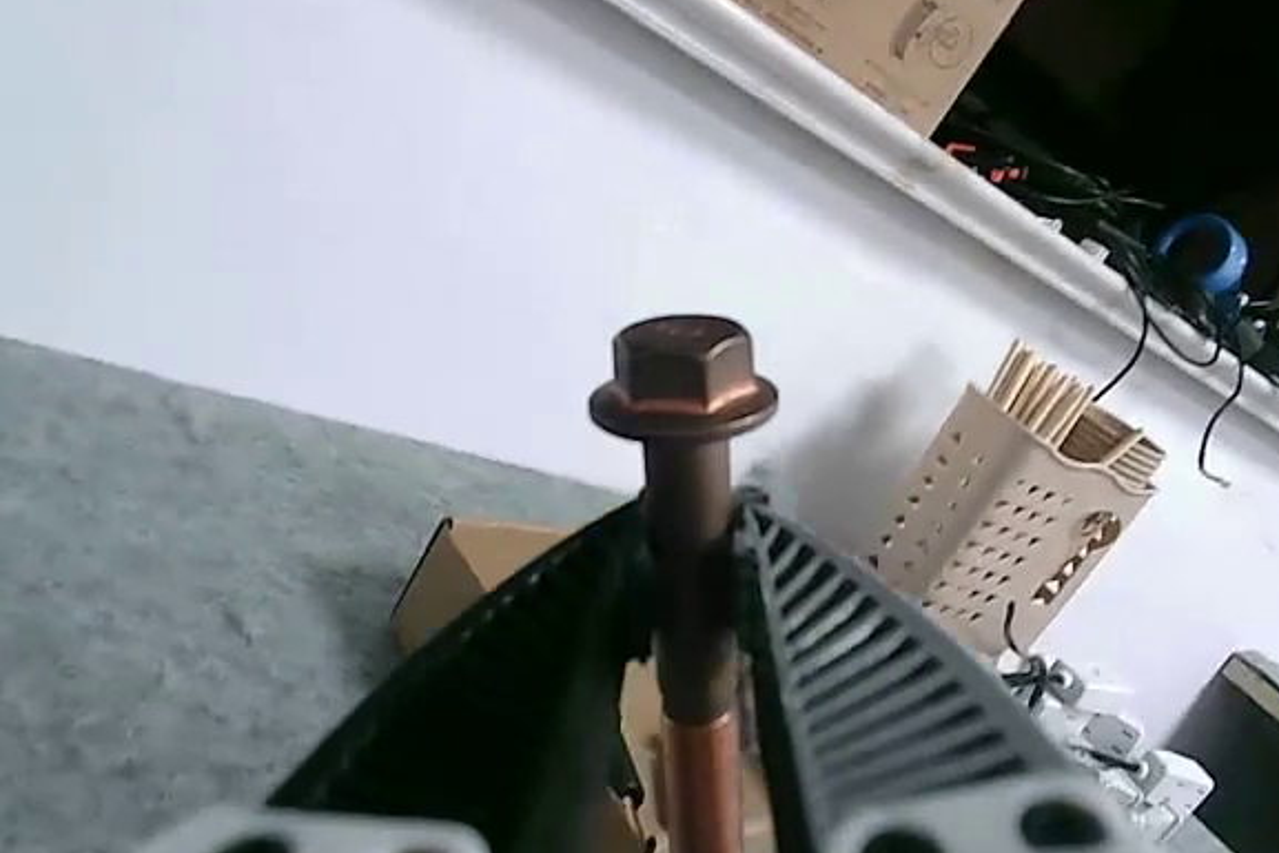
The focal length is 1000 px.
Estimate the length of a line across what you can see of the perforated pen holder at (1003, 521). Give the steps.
Physical size ~ 13.9 cm
Opposite edges: (914, 471), (1083, 580)
Apparent size = sqrt((1083 - 914)**2 + (580 - 471)**2) = 201 px
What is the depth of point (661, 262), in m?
0.538
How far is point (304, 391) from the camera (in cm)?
47.6
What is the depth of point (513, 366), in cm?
52.5
